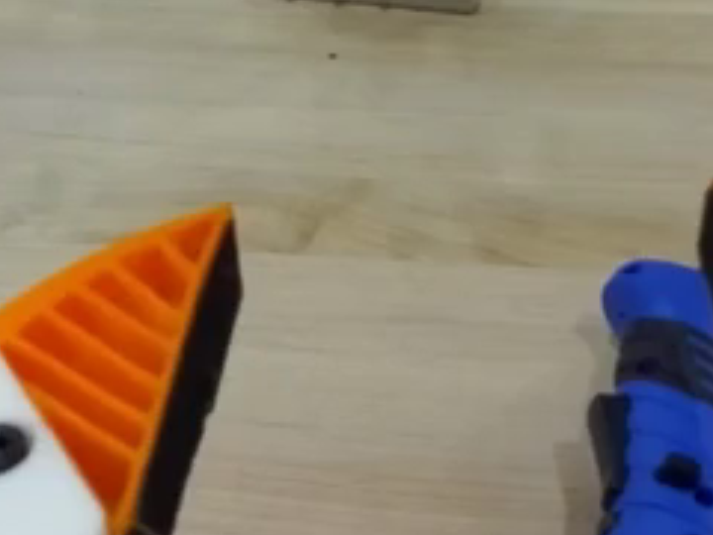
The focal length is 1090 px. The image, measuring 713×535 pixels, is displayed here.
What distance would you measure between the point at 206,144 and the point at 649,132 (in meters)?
0.191

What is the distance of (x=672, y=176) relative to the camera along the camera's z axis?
43.7cm

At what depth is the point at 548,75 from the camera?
0.492 metres

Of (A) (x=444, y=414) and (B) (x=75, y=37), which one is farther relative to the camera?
(B) (x=75, y=37)

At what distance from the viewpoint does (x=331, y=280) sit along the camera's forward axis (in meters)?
0.408

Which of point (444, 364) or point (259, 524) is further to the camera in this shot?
point (444, 364)

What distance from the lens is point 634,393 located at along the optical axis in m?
0.320

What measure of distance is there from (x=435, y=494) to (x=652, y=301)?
0.090 meters

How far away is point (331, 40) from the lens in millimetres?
526

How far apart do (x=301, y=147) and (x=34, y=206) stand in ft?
0.361

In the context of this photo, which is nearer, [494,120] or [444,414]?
[444,414]

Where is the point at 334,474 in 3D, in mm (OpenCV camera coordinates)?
(-6, 63, 347)

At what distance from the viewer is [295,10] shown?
21.48 inches

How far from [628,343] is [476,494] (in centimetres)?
6.6

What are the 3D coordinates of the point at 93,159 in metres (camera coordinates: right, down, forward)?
(-0.111, -0.047, 0.468)

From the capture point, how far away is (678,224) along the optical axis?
417 mm

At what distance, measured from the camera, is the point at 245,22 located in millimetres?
541

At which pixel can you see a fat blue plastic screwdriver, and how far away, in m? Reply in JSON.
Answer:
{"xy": [672, 465], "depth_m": 0.289}
